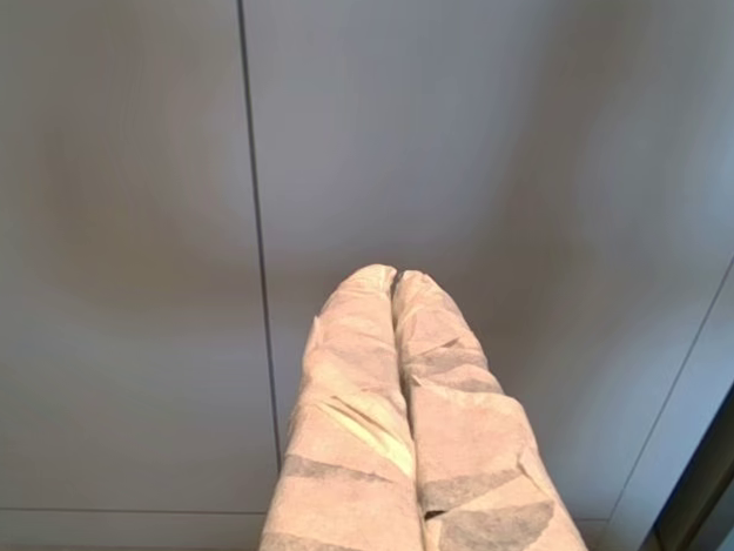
- farther of the spot at (153, 388) and the spot at (35, 209): spot at (153, 388)
- measured distance the spot at (153, 388) to the spot at (233, 497) (centimeters): 24.2
- the spot at (230, 437) z distance from camera (centimeters): 93.7
- less depth (the spot at (573, 35) vs the spot at (551, 322)): spot at (573, 35)
- deeper of the spot at (233, 497) and the spot at (375, 132): spot at (233, 497)
